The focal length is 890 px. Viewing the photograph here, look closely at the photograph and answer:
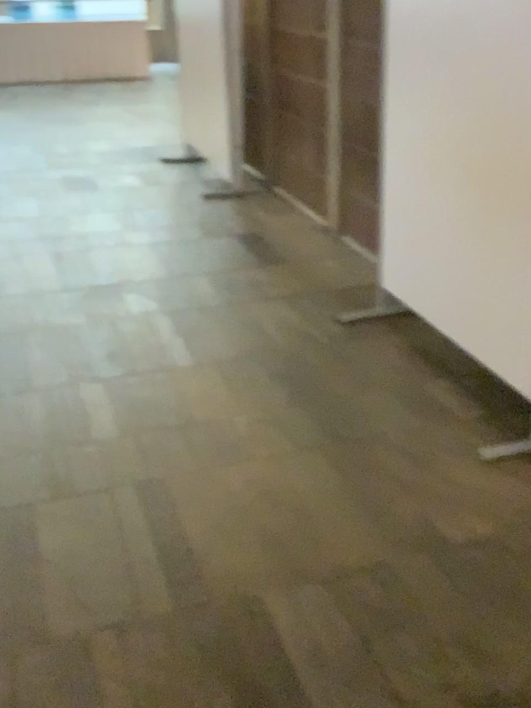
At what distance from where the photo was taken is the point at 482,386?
3.19 metres

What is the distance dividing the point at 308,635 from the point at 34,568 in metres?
0.75

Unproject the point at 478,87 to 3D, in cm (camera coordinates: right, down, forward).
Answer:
(69, -86, 283)

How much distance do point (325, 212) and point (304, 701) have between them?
338 centimetres

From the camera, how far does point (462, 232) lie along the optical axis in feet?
10.2

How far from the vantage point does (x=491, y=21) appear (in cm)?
270

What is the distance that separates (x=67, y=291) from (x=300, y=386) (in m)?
1.51

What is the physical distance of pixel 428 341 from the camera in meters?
3.57

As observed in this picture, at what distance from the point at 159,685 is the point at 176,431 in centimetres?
114

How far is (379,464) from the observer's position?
110 inches

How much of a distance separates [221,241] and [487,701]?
340 centimetres

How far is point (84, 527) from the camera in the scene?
99.8 inches

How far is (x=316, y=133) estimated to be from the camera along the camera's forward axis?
4937 millimetres

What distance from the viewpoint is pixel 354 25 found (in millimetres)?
4339

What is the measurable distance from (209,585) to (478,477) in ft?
2.99

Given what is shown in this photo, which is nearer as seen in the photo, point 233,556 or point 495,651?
point 495,651

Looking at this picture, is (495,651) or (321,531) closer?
(495,651)

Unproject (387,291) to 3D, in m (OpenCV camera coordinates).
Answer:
(0.53, -0.28, 3.89)

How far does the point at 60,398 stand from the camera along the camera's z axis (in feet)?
10.8

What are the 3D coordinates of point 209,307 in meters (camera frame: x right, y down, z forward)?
(-0.25, -0.21, 4.05)
